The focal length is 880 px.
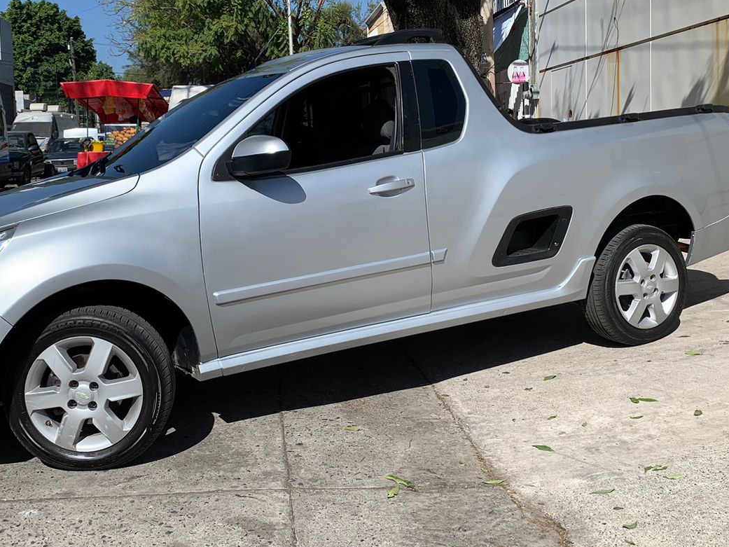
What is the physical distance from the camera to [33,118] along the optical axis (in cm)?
3901

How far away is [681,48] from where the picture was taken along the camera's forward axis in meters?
14.9

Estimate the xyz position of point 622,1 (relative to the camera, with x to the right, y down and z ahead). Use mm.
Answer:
(5030, -5314, 17137)

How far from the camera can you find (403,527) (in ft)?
11.1

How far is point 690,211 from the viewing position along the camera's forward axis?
5.55 m

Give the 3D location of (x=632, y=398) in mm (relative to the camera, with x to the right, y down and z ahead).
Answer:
(1367, 633, 4648)

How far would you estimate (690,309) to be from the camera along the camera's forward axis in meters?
6.37

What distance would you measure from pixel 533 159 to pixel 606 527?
2.17 m

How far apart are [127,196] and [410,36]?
2.02m

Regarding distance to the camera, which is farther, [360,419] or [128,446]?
[360,419]

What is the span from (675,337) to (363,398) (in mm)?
2108

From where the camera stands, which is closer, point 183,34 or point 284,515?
point 284,515

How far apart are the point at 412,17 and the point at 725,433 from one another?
662 cm

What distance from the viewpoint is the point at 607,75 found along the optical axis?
18.2 m

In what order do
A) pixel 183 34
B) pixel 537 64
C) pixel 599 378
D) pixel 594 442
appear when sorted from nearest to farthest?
1. pixel 594 442
2. pixel 599 378
3. pixel 537 64
4. pixel 183 34

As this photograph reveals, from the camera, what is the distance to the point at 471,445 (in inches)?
165

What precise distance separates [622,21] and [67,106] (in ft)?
191

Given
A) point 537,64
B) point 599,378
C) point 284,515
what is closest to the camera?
point 284,515

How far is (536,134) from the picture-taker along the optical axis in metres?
4.93

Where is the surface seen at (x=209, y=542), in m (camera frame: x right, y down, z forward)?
(-0.57, 0.98, 3.27)

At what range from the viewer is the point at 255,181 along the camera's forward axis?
411 cm

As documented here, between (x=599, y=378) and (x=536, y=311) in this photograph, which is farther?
(x=536, y=311)

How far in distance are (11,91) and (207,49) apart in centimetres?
1559
